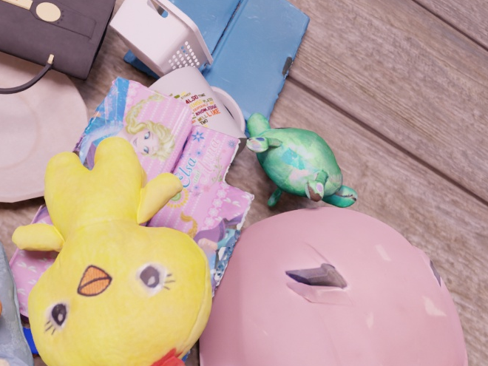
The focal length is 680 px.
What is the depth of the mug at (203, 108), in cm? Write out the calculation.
Opposite edges: (157, 79), (245, 145)
Physical span ≈ 11.0 cm
Apparent span = √((245 − 157)² + (145 − 79)²) = 110 px
Distance from the camera = focal length × physical span ÷ apparent span = 680 × 11.0 ÷ 110 = 68.0 cm
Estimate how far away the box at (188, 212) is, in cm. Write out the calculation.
Opposite edges: (152, 90), (23, 317)
Physical span ≈ 21.7 cm
Apparent span = √((152 − 23)² + (317 − 90)²) = 261 px
Distance from the camera = focal length × physical span ÷ apparent span = 680 × 21.7 ÷ 261 = 56.5 cm
